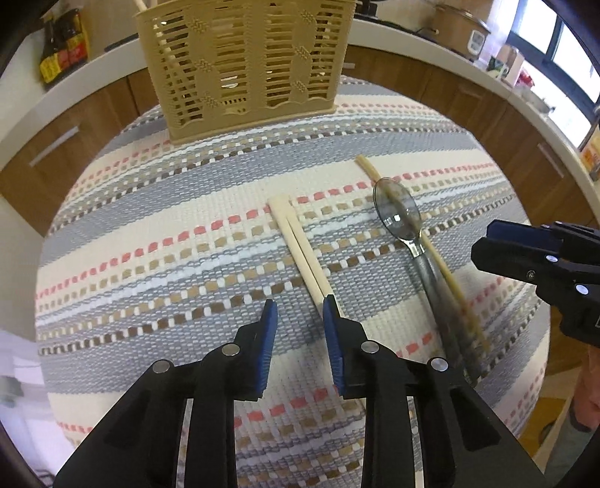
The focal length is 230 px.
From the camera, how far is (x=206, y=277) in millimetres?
137

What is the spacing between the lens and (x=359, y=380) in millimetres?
67

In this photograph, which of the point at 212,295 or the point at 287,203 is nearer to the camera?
the point at 212,295

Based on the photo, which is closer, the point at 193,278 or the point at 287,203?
the point at 193,278

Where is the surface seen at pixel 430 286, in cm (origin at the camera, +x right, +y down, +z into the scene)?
(9.2, 2.6, 14.2)

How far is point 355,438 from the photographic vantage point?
99mm

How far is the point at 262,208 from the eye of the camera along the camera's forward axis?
0.162 metres

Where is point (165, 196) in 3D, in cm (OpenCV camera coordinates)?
(-11.0, -4.3, 16.2)

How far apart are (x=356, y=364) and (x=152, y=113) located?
13.54 inches

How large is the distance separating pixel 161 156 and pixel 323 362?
0.224 m

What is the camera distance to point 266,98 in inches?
7.22

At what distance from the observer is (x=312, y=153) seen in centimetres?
19.2

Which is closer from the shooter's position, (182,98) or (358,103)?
(182,98)

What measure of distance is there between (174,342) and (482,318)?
22.3 cm

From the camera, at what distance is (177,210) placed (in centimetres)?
15.7

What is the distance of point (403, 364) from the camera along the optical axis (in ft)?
0.225

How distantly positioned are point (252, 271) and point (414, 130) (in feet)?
0.820

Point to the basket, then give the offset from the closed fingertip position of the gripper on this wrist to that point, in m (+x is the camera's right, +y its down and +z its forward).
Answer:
(244, 64), offset (-0.046, -0.188, 0.012)
